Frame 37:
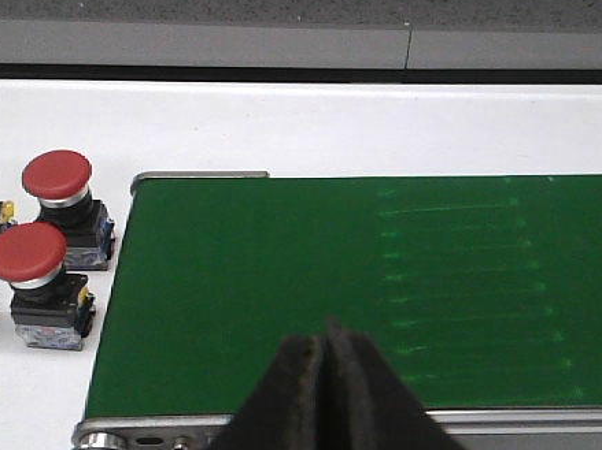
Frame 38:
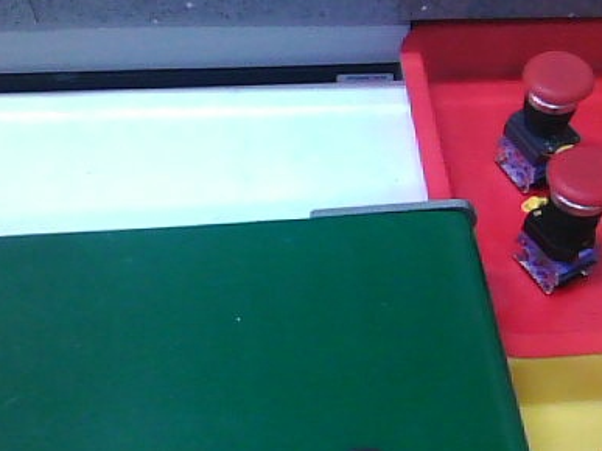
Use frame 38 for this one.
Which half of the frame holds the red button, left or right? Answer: right
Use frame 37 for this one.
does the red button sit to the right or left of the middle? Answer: left
